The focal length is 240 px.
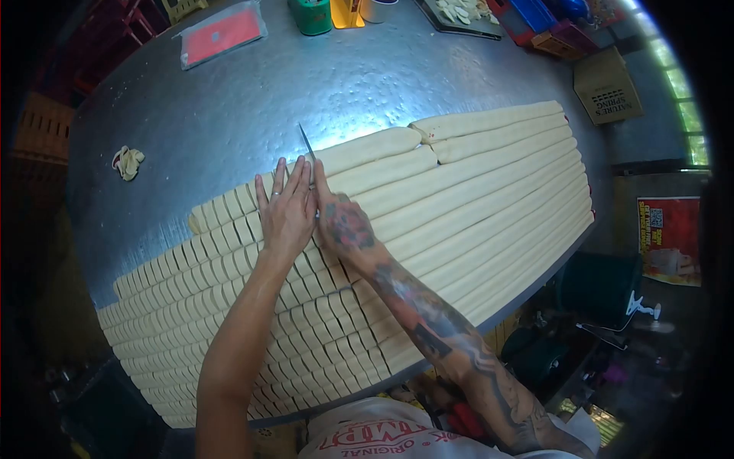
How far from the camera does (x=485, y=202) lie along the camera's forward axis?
0.50 meters

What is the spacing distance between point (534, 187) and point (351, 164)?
0.53 metres

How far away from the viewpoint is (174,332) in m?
0.38

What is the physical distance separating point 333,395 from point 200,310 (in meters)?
0.36

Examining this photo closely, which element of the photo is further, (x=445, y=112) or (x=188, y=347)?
(x=445, y=112)

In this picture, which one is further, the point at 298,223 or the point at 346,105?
the point at 346,105

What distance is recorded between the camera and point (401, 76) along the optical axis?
1.541 ft

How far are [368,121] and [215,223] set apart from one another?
1.240 feet

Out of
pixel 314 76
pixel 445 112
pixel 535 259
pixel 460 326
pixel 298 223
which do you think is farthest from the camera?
pixel 535 259

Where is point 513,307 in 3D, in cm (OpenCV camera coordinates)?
(45.3, 21.4, 54.8)

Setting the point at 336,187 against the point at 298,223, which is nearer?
the point at 298,223

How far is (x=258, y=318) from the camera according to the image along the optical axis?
30.8cm

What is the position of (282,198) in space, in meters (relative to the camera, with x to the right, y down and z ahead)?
(-0.128, -0.061, 0.388)

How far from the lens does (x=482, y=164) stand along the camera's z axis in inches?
19.35

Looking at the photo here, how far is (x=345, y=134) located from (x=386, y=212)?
18.3cm

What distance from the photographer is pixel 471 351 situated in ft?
0.87

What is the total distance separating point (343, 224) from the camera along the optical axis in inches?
13.88

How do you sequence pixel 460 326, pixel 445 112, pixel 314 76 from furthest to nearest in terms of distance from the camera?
pixel 445 112 → pixel 314 76 → pixel 460 326

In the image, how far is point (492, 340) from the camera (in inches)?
55.06

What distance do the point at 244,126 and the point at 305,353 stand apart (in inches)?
19.65

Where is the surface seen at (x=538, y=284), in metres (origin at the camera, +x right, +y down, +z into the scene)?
(0.573, 0.160, 0.567)

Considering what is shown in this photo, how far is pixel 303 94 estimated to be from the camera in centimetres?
43.5

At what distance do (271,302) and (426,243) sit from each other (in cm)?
32.6
